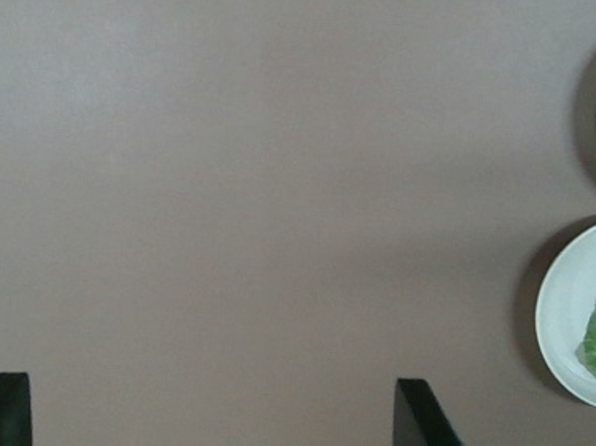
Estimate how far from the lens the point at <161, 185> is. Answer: 593 mm.
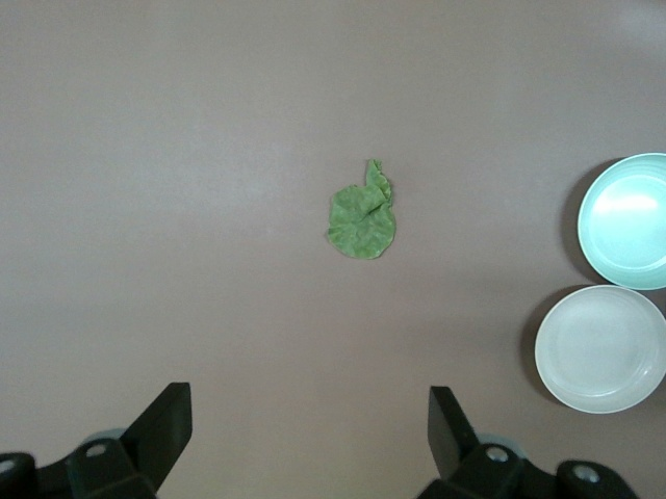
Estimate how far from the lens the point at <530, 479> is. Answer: 100 mm.
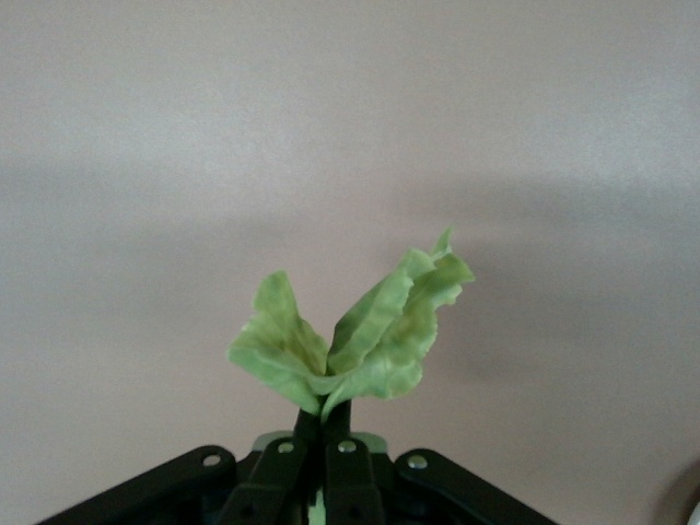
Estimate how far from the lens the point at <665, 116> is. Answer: 302 mm.
